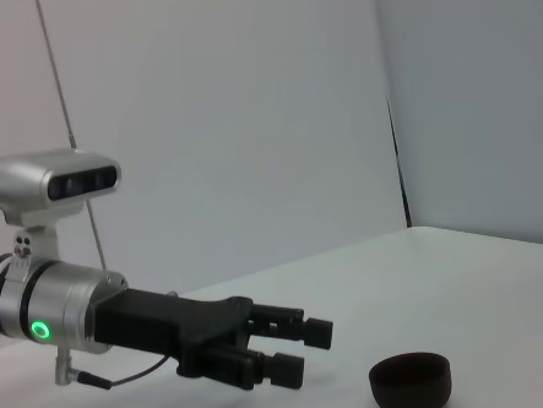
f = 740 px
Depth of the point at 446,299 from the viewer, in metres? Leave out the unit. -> 0.663
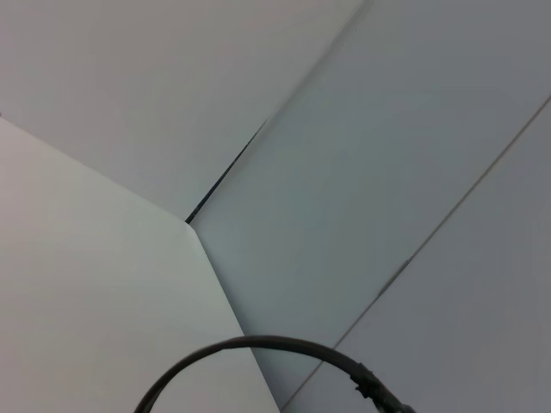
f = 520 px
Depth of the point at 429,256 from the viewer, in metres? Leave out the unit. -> 0.502
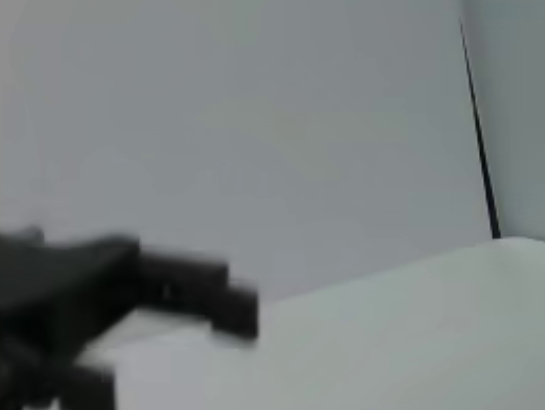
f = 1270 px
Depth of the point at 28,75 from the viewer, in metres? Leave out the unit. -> 0.827
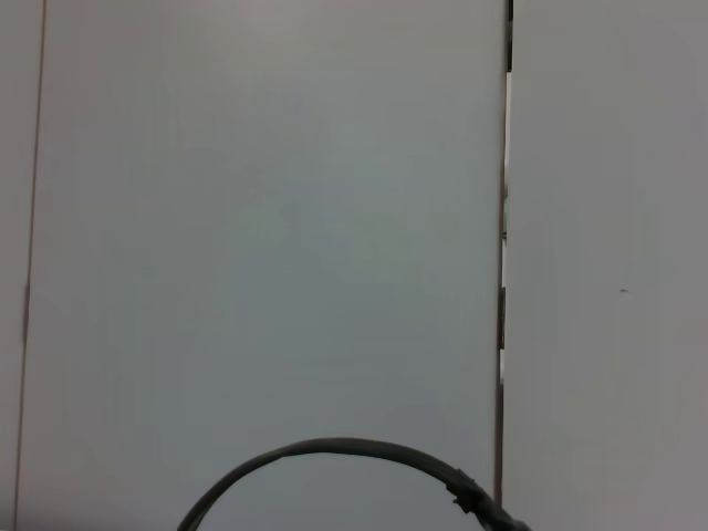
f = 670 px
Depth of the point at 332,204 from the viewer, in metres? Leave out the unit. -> 0.501
